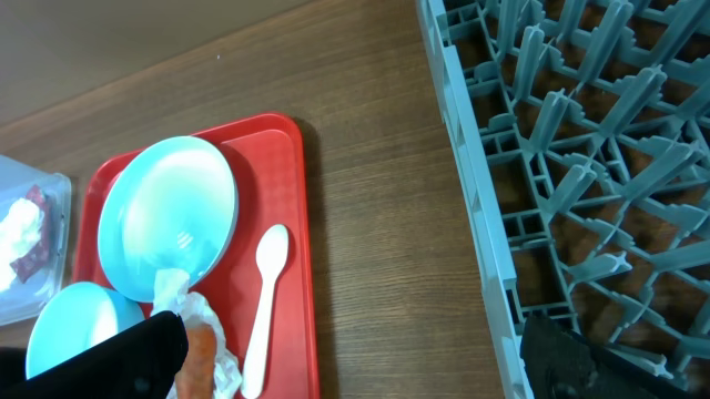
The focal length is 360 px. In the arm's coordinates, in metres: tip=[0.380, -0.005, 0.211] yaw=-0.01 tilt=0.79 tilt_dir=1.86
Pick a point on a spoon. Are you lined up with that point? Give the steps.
Spoon: pixel (272, 249)
Going straight down, the gripper lands at: (427, 321)
Offset right in the image ≈ -0.143 m
Offset up in the image ≈ 0.064 m
Image right, in the arm's axes = (cos(yaw), sin(yaw)) = (cos(-0.01), sin(-0.01)) = (1.000, -0.010)
Image up, in the arm's axes = (-sin(yaw), cos(yaw)) = (0.010, 1.000)
Move = offset right * image right + offset up * image up = -0.143 * (1.000, -0.010) + 0.064 * (0.010, 1.000) = (-0.142, 0.065) m
Target = tip + move = (0.380, -0.005) + (-0.142, 0.065) = (0.238, 0.060) m
Length of the move = sqrt((-0.142)^2 + 0.065^2) = 0.156 m
Lined up (within 0.02 m)? 0.156 >= 0.02, so no
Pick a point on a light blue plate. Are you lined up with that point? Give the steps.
Light blue plate: pixel (169, 214)
Going straight down, the gripper lands at: (427, 321)
Offset right in the image ≈ -0.282 m
Offset up in the image ≈ 0.111 m
Image right, in the arm's axes = (cos(yaw), sin(yaw)) = (cos(-0.01), sin(-0.01)) = (1.000, -0.010)
Image up, in the arm's axes = (-sin(yaw), cos(yaw)) = (0.010, 1.000)
Move = offset right * image right + offset up * image up = -0.282 * (1.000, -0.010) + 0.111 * (0.010, 1.000) = (-0.281, 0.114) m
Target = tip + move = (0.380, -0.005) + (-0.281, 0.114) = (0.099, 0.109) m
Length of the move = sqrt((-0.281)^2 + 0.114^2) = 0.303 m
Lined up (within 0.02 m)? 0.303 >= 0.02, so no
